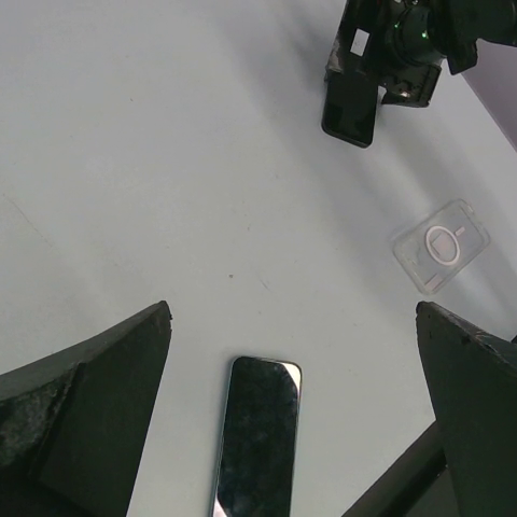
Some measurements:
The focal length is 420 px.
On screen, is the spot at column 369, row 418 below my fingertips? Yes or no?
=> Yes.
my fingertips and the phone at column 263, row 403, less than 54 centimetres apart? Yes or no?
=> Yes.
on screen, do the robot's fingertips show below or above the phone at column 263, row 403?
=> Above.
